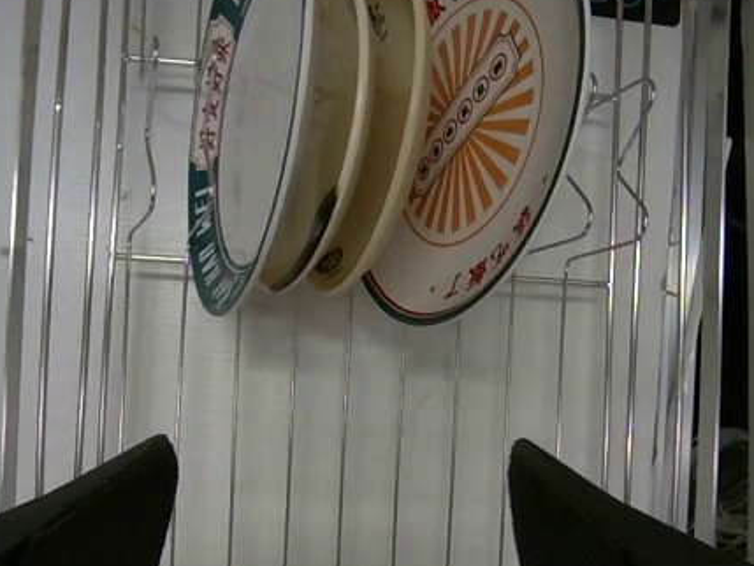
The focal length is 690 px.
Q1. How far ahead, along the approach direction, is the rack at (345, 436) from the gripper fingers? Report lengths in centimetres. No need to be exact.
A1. About 14 cm

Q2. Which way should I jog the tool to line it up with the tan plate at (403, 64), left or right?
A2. Right

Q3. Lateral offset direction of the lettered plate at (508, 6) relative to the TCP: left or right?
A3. Right

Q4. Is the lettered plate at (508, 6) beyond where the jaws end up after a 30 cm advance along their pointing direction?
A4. No

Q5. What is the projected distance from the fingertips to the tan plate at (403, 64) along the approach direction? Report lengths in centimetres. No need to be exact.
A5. About 18 cm

